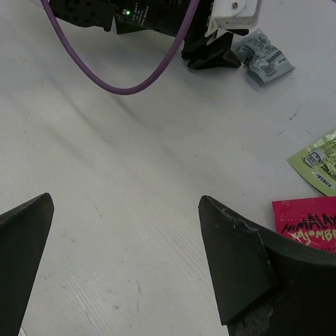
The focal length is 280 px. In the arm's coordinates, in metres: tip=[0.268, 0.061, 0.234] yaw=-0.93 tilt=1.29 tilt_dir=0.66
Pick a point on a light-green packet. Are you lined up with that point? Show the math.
Light-green packet: pixel (331, 157)
Where the gripper would land if lowered vertically: (139, 251)
Offset right in the image ~ 0.260 m
Offset up in the image ~ 0.119 m
Image right, in the arm's axes = (cos(yaw), sin(yaw)) = (cos(-0.93), sin(-0.93)) = (0.598, -0.802)
Image up, in the arm's axes = (-sin(yaw), cos(yaw)) = (0.802, 0.598)
Move = offset right * image right + offset up * image up = 0.260 * (0.598, -0.802) + 0.119 * (0.802, 0.598) = (0.251, -0.137) m
Goal = tip + move = (0.268, 0.061) + (0.251, -0.137) = (0.519, -0.076) m
Length of the move = sqrt(0.251**2 + (-0.137)**2) = 0.286 m
Lined up (within 0.02 m)? 0.286 >= 0.02, so no
